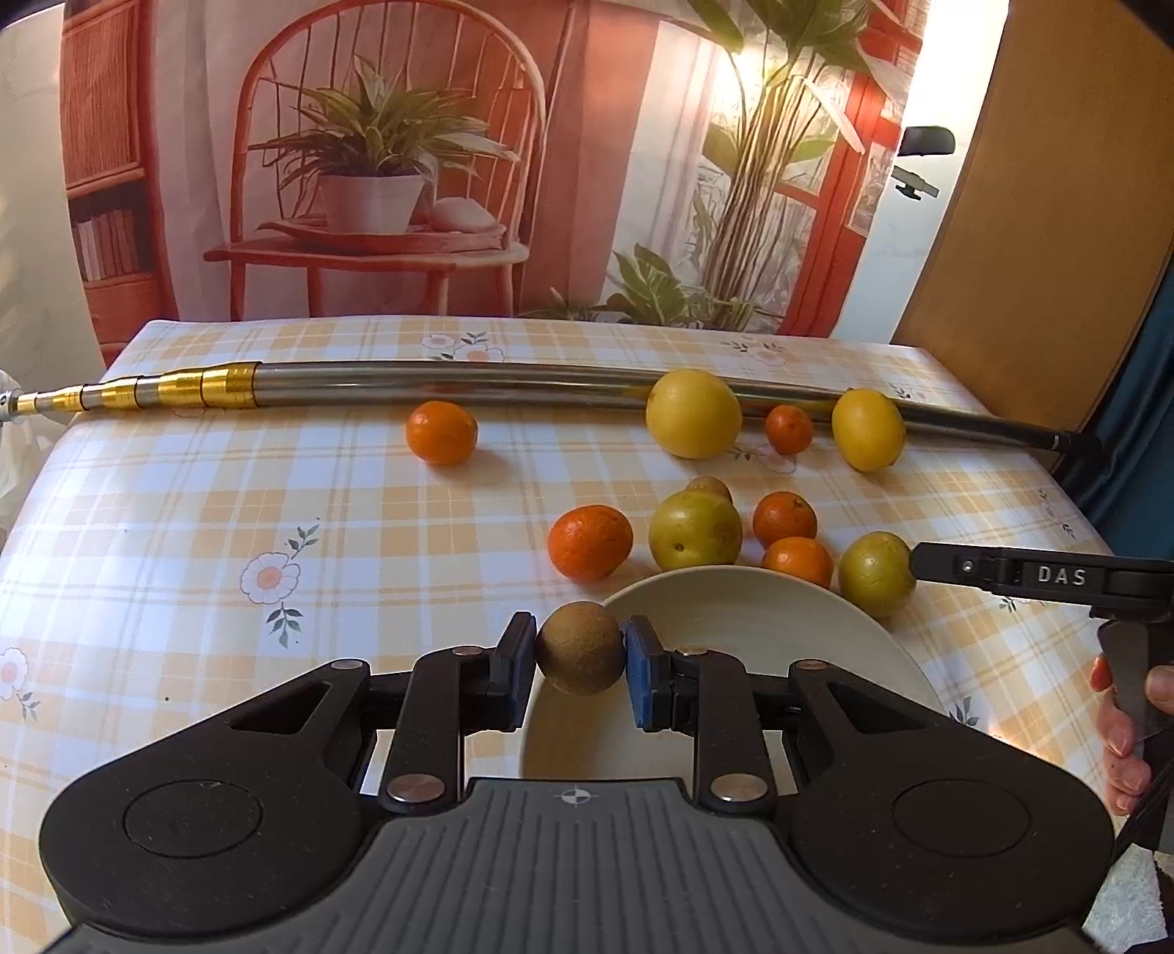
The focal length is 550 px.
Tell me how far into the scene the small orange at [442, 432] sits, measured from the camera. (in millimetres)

About 289 millimetres.

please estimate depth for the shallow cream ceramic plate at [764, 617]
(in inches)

Its depth is about 9.7 inches.

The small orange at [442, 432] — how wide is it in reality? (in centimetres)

4.0 centimetres

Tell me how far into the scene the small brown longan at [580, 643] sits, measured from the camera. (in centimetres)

Close to 13.5 centimetres.

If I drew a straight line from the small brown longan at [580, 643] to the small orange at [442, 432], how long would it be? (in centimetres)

I'd say 18.5 centimetres.

